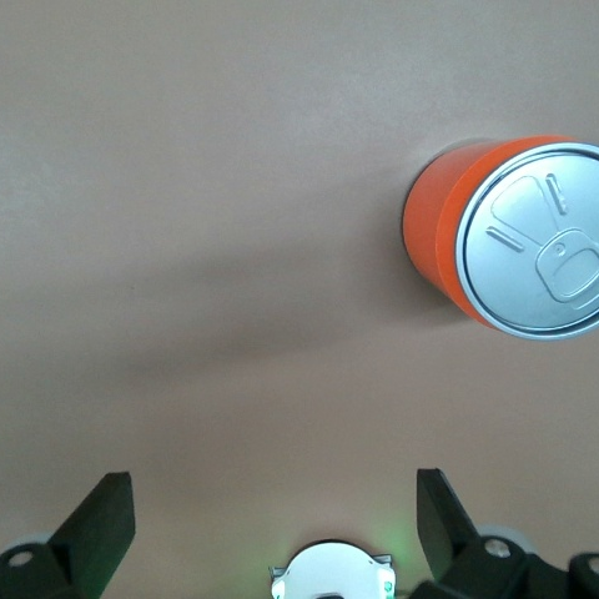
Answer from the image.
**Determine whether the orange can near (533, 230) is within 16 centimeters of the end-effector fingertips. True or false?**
false

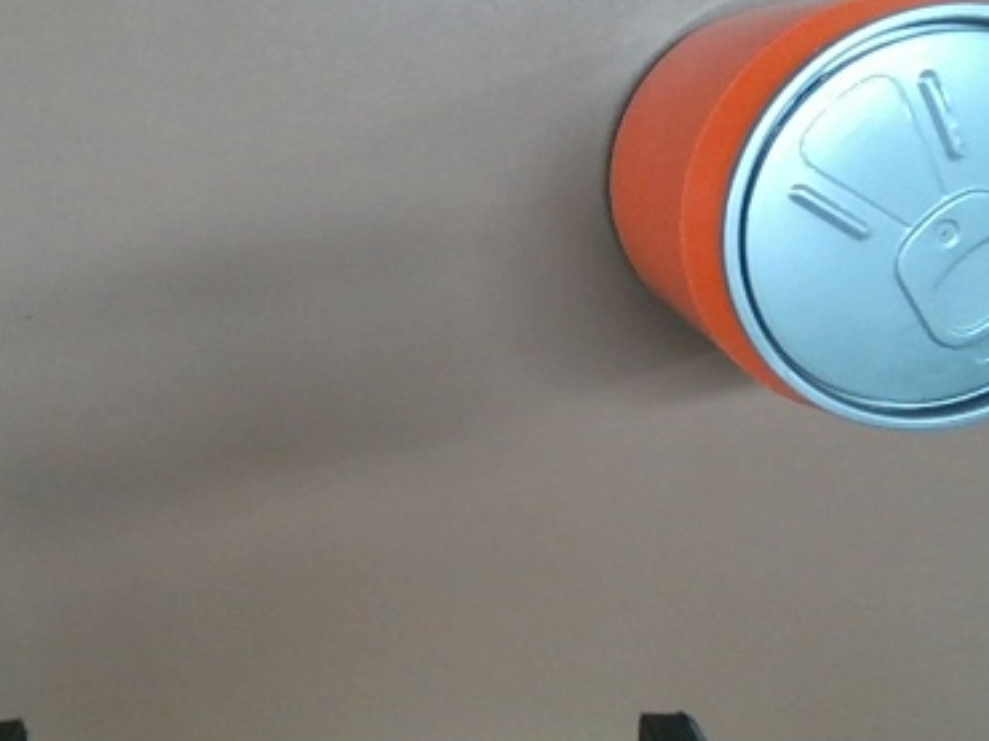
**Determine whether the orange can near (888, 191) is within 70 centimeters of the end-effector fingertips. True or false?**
true

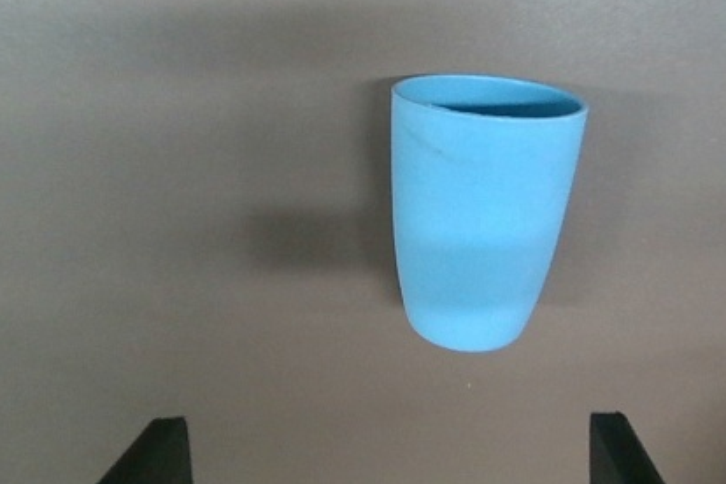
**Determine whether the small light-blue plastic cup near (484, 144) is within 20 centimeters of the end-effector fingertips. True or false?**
true

